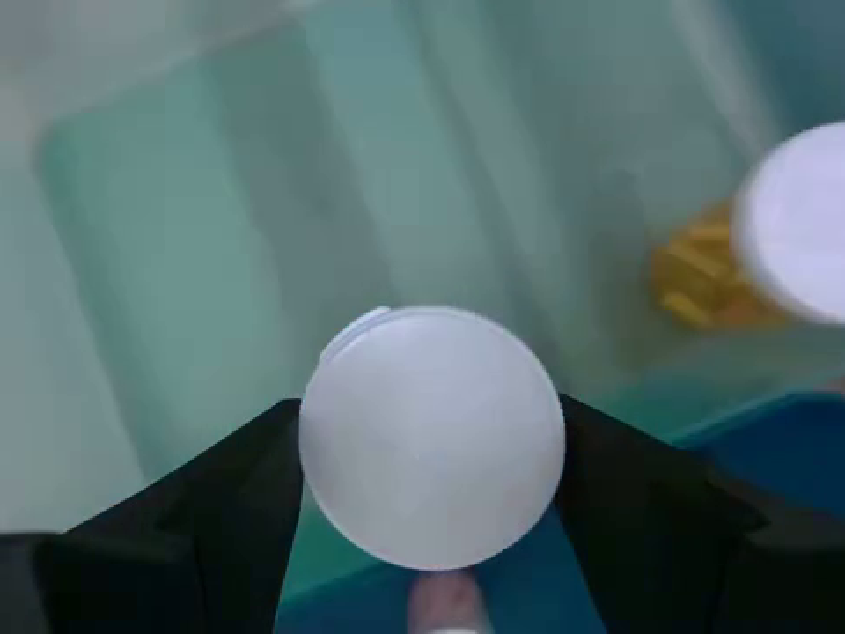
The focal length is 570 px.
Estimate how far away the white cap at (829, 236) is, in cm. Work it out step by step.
Physical size: about 4.3 cm
Opposite edges: (829, 125), (829, 323)
Size in pixels = 323 - 125 = 198 px
Depth = focal length * physical size / size in pixels = 570 * 4.3 / 198 = 12.4 cm
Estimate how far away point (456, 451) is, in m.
0.093
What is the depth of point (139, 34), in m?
0.216
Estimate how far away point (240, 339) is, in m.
0.200
